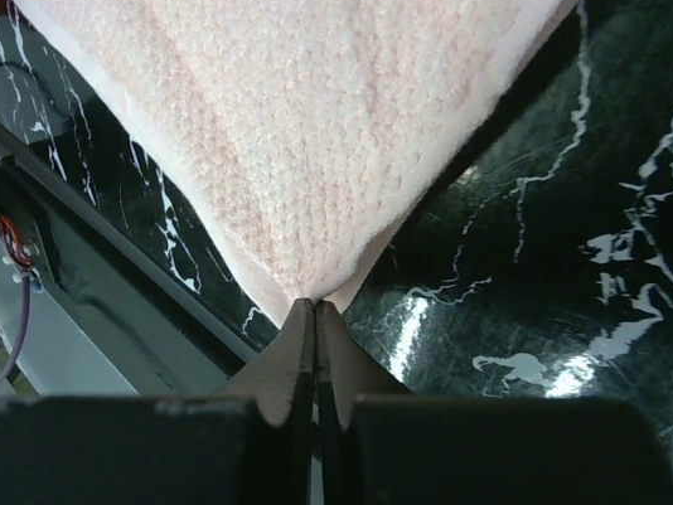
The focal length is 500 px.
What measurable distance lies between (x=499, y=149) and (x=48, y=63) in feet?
0.771

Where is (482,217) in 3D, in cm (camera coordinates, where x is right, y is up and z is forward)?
(3.4, 0.8, 11.7)

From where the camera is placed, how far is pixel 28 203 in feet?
1.128

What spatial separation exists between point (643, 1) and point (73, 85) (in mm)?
235

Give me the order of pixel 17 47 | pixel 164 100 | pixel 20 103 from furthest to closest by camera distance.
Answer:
pixel 20 103 → pixel 17 47 → pixel 164 100

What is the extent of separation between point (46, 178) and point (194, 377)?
0.544ft

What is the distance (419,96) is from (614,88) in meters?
0.040

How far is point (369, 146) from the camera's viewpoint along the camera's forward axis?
0.128 m

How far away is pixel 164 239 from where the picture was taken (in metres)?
0.236

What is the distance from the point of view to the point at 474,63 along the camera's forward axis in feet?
0.338

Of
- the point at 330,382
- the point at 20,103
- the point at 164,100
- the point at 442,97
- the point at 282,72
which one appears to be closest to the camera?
the point at 330,382

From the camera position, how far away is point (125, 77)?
0.190m

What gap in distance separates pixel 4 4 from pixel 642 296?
0.305 m

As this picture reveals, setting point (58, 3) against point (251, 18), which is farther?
point (58, 3)

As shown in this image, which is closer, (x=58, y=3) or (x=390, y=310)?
(x=390, y=310)

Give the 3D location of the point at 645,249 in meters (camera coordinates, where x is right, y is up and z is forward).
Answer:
(0.060, 0.000, 0.097)

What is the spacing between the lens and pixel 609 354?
0.111 meters

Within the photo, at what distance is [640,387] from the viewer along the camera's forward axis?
10.9cm

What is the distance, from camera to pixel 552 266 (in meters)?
0.111

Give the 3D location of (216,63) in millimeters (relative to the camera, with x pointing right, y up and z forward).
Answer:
(-39, 60, 156)

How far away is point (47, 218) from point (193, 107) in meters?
0.234

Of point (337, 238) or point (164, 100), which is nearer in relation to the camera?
point (337, 238)

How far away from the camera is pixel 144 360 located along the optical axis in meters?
0.330
